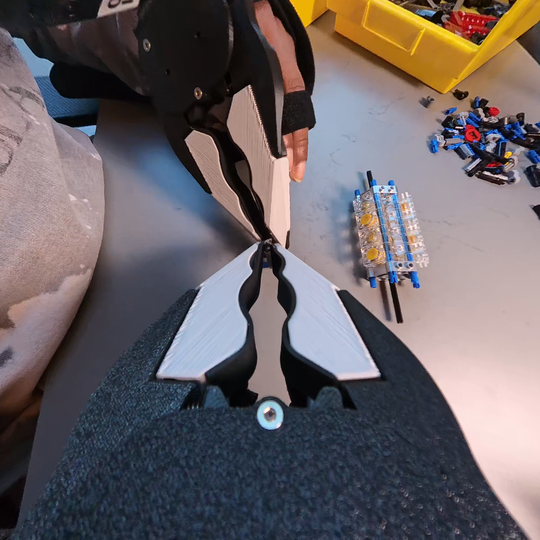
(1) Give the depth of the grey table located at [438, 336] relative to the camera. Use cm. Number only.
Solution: 17.8
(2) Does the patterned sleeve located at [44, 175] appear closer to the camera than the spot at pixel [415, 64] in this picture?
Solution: yep
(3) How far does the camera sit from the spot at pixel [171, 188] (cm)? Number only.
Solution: 22.4
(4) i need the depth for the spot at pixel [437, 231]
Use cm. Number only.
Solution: 21.3
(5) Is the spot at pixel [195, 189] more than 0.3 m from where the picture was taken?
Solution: nope
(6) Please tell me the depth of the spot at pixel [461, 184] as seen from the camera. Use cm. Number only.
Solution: 23.3
